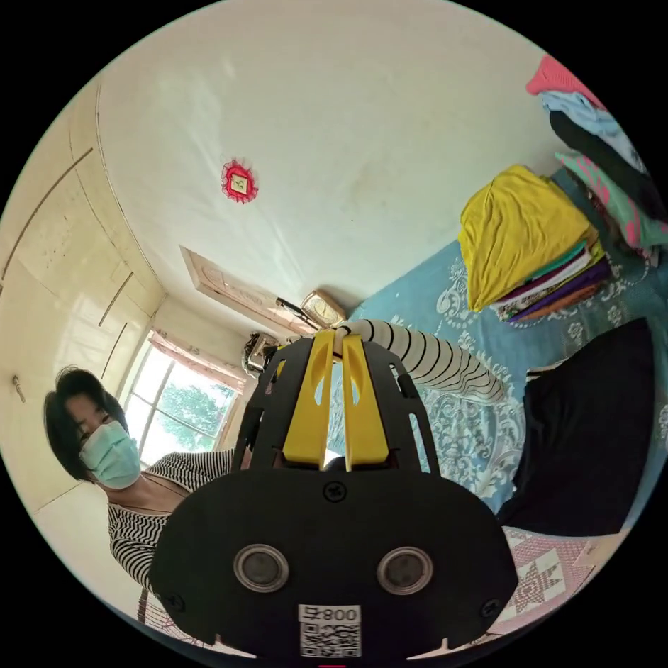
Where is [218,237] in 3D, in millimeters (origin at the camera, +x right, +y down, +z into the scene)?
(-1020, -861, 1484)

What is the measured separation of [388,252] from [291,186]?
70.0cm

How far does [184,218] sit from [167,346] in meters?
3.18

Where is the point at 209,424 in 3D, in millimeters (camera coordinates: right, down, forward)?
(-2633, 1892, 3458)

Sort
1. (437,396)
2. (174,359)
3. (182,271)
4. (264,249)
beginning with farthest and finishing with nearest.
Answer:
(174,359) → (182,271) → (264,249) → (437,396)

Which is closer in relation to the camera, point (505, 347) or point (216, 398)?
point (505, 347)

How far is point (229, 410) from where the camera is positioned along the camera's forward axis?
362.1 cm

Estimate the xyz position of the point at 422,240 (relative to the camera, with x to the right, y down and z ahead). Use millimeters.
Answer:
(500, -525, 991)

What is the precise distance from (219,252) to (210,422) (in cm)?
353.3

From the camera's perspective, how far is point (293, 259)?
148.9 cm

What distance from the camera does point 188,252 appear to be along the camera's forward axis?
6.491ft

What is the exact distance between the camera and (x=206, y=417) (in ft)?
11.36

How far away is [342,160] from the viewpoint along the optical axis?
2.427 feet

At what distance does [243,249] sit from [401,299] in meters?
1.37

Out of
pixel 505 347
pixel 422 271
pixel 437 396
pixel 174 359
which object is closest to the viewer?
pixel 505 347

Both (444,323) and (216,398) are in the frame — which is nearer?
(444,323)

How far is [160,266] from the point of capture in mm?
2334

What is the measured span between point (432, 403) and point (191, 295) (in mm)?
3850

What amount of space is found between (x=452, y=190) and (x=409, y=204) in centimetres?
23.0

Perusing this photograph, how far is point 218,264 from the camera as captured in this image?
189.1cm

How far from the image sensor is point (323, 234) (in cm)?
118.9

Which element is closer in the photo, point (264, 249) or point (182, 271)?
point (264, 249)

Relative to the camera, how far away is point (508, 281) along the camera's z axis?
40.0 centimetres
